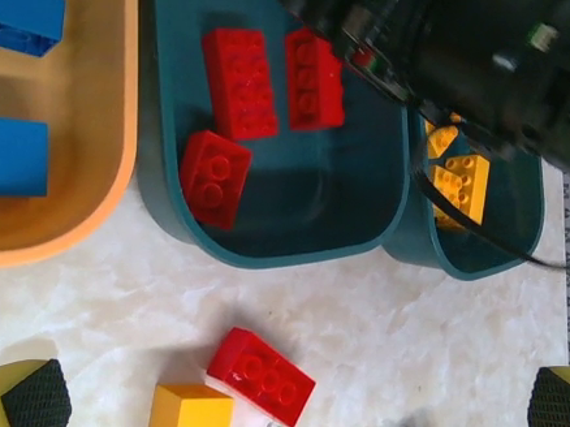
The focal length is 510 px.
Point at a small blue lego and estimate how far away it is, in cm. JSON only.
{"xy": [14, 16], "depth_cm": 21.2}
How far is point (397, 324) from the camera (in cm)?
41.0
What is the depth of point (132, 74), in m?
0.21
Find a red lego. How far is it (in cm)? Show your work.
Position in the image: (246, 363)
Endpoints: (248, 398), (278, 354)
Apparent size = sqrt((278 - 248)^2 + (398 - 354)^2) = 53 px
Actual size: about 3.0 cm
Distance = focal length * actual size / apparent size = 510 * 3.0 / 53 = 28.9 cm
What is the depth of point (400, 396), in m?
0.41
